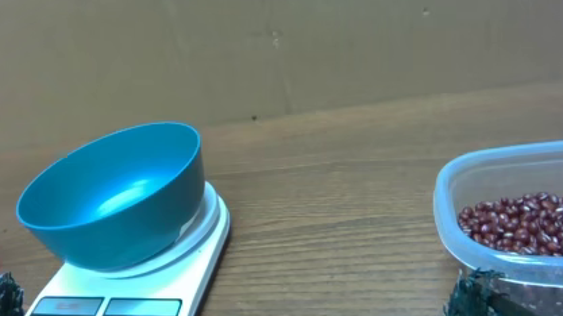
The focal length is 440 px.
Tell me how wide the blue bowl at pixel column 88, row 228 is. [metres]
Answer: roughly 0.137 metres
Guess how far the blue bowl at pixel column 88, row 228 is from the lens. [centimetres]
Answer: It's 31.5 centimetres away.
